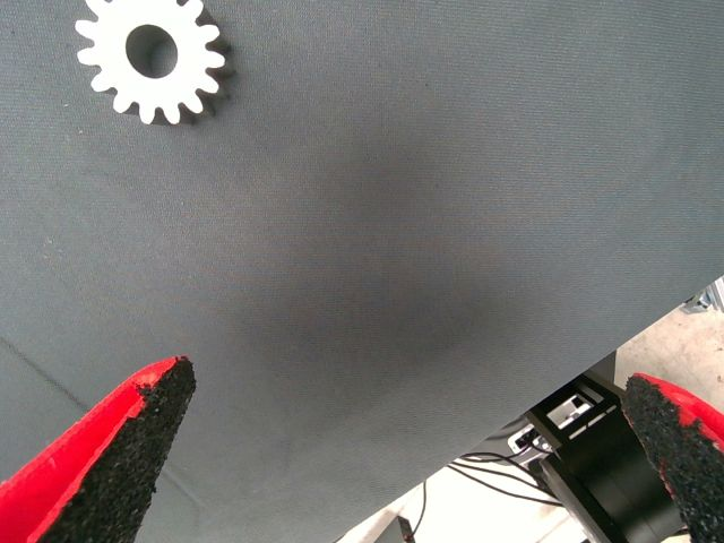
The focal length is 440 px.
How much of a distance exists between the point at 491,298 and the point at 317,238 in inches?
3.32

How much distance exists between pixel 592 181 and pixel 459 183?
0.06 meters

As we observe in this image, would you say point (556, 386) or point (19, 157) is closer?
point (19, 157)

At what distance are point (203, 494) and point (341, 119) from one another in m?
0.18

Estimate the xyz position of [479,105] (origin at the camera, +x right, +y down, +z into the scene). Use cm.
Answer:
(4.4, -6.8, 17.5)

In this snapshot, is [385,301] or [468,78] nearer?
[468,78]

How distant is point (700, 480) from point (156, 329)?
0.589 ft

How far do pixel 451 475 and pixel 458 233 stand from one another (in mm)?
1217

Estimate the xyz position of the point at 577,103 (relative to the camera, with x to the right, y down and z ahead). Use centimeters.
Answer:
(8.7, -7.2, 18.2)

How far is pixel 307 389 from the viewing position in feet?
0.66

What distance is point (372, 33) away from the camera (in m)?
0.16

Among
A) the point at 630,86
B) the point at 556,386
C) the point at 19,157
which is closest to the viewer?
the point at 19,157

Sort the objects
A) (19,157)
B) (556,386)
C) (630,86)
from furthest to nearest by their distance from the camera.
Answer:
(556,386)
(630,86)
(19,157)

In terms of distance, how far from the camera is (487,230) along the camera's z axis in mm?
192

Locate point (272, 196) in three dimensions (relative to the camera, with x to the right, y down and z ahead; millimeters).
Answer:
(-38, -31, 172)

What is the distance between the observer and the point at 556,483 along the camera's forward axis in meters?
0.48

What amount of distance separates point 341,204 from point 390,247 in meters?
0.03

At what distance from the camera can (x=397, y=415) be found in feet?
0.70

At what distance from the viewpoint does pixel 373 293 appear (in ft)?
0.63

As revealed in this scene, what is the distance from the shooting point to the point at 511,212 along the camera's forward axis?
191 millimetres

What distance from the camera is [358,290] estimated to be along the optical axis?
0.19 m

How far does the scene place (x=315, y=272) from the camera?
0.605 ft
